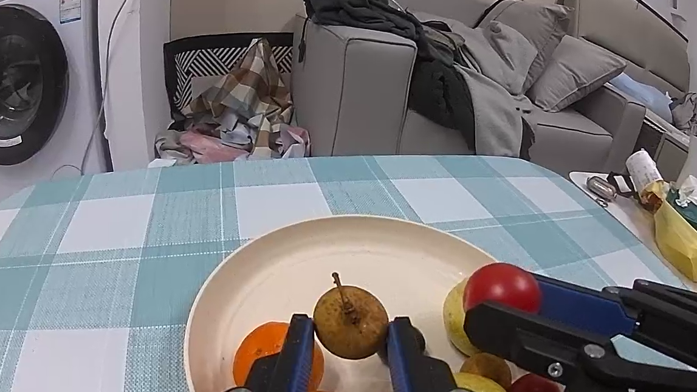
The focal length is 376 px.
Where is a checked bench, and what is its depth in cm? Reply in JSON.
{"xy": [57, 311], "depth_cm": 22.3}
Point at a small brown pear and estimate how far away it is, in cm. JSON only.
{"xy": [352, 327], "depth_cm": 13.4}
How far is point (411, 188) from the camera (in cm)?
44.2
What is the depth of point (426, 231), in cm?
31.3
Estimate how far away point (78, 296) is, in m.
0.24
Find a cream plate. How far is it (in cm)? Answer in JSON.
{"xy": [215, 311], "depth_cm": 22.9}
